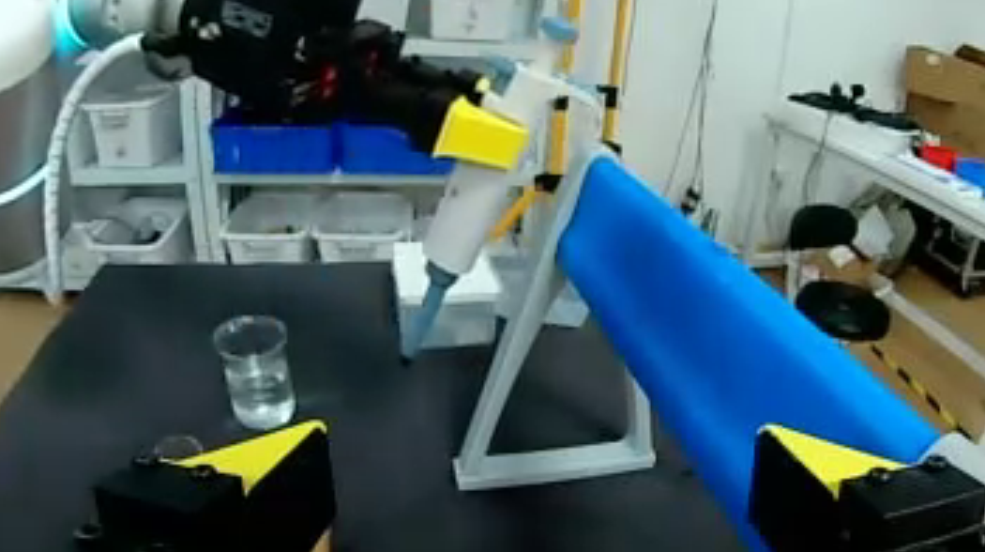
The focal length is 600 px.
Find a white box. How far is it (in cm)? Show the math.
Location: (468, 1)
Opposite edges: (431, 4), (516, 4)
Span in the image = 516 − 431 = 85 px
Physical span ≈ 25.3 cm
Depth = focal length × physical span ÷ span in the image = 600 × 25.3 ÷ 85 = 178.6 cm
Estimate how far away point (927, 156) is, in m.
1.78
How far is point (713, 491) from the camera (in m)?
0.19
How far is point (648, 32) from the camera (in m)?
2.43
